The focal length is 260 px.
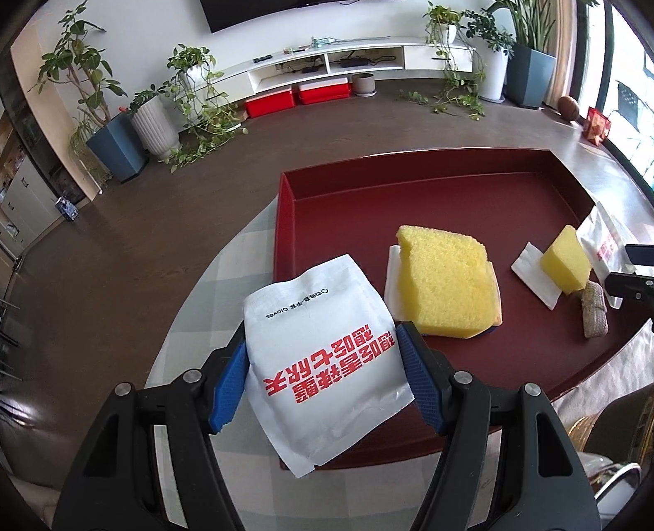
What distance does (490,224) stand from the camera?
0.216 metres

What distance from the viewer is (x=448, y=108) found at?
1.253 meters

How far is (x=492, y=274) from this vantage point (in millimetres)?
163

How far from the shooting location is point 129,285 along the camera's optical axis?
92.3 cm

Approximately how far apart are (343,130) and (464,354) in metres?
1.332

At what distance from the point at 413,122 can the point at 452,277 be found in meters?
1.386

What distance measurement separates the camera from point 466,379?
7.0cm

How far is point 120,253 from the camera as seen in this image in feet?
3.482

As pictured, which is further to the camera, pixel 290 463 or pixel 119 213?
pixel 119 213

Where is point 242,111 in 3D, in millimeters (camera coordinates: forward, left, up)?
(1470, 589, 1061)

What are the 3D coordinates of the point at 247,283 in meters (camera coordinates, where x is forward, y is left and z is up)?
(0.228, 0.073, -0.017)

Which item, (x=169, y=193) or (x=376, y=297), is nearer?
(x=376, y=297)

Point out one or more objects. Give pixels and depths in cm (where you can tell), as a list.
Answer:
- dark red tray (286, 228): 23.2 cm
- large yellow sponge (445, 286): 13.7 cm
- beige woven roll (594, 313)
- small yellow sponge (567, 259)

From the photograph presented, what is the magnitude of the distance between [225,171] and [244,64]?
2.715ft

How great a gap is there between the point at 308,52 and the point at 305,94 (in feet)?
1.102

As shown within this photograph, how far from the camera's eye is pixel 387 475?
12.5cm

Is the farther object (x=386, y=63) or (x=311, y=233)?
(x=386, y=63)

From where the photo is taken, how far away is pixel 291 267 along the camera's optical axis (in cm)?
21.9
